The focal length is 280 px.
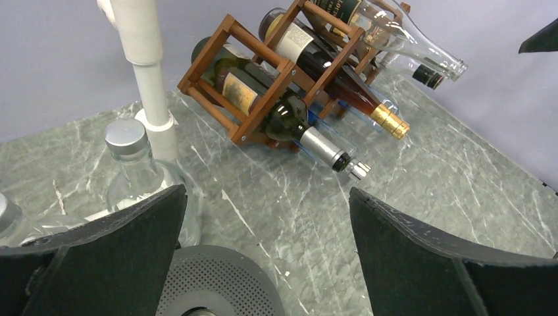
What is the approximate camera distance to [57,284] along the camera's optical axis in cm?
6.3

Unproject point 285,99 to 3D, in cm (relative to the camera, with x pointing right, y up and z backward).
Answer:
(1.0, 8.4, -39.4)

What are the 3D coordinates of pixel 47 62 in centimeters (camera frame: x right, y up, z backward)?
(-36.9, 15.6, -44.9)

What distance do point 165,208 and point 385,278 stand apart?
9.2cm

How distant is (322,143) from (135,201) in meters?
0.233

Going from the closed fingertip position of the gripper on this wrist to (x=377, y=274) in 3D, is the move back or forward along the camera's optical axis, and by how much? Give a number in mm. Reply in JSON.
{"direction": "back", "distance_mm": 42}

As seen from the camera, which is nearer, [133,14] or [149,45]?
[133,14]

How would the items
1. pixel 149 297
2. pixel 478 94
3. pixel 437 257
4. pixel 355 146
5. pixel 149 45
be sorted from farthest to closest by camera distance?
1. pixel 478 94
2. pixel 355 146
3. pixel 149 45
4. pixel 149 297
5. pixel 437 257

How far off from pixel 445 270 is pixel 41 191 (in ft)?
1.838

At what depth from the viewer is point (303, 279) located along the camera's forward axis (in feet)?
1.394

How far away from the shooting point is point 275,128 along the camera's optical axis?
1.297 ft

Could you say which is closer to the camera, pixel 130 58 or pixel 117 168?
pixel 130 58

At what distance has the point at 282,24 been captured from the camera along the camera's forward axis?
47.4cm

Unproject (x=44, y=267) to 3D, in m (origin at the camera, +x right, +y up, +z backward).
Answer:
(-0.050, -0.023, -0.060)

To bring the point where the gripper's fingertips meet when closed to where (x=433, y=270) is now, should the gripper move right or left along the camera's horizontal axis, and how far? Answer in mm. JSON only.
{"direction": "right", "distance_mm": 44}

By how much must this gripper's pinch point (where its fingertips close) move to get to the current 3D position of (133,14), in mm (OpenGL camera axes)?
(-110, 134, -76)

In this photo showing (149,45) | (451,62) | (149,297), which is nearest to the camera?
(149,297)

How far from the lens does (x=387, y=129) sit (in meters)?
0.468

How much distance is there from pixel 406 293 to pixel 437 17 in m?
0.821

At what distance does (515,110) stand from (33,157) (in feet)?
3.250

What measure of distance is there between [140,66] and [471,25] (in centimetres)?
73.6

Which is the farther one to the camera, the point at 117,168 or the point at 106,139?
the point at 117,168

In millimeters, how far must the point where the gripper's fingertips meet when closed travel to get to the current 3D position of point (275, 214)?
341

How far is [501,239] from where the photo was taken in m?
0.519

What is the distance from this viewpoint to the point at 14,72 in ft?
1.413

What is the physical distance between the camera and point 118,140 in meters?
0.236

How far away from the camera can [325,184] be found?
533 millimetres
